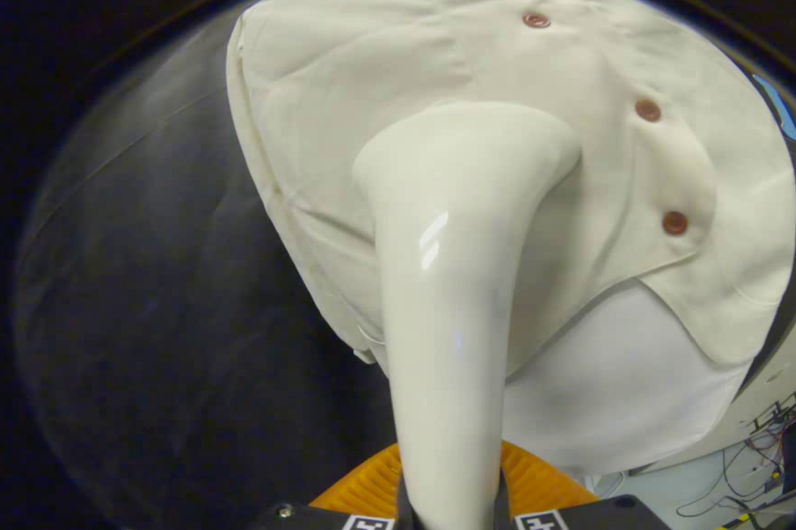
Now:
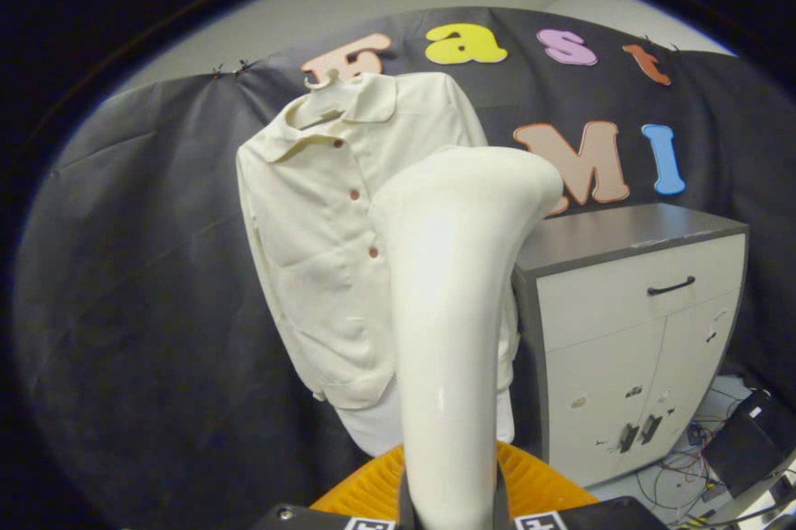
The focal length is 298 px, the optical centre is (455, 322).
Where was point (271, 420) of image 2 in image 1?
[287, 393]
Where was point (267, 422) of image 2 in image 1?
[281, 396]
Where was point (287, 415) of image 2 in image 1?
[312, 383]
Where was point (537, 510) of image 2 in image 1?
on the gripper
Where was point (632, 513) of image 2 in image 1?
on the gripper
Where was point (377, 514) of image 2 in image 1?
on the gripper
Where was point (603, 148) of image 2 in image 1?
out of view
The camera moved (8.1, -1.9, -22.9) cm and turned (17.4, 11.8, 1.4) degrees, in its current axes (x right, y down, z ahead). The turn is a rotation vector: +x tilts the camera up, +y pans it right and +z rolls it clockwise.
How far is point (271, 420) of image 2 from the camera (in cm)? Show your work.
Match in image 1: (287, 393)
Lens distortion: too large to triangulate
Depth ≈ 45.9 cm
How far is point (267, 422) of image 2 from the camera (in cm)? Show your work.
Match in image 1: (281, 396)
Lens distortion: too large to triangulate
Depth ≈ 45.2 cm
